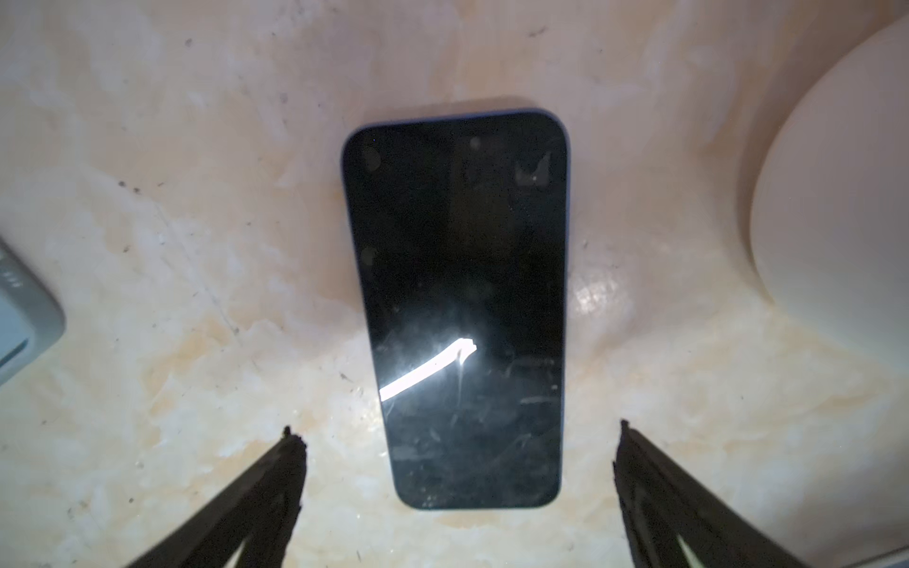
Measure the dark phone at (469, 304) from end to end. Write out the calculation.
True size ≈ 14.6 cm
Endpoints: (450, 117), (490, 508)
Size in the image = √((490 - 450)² + (508 - 117)²) = 393 px
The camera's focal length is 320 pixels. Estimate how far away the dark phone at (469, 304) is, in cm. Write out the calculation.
Depth = focal length · true size / size in the image = 320 · 14.6 / 393 = 11.9 cm
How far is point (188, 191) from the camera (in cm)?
11.4
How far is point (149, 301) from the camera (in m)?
0.126
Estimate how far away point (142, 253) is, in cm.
12.0
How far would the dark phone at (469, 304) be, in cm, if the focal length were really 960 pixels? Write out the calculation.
Depth = focal length · true size / size in the image = 960 · 14.6 / 393 = 35.7 cm
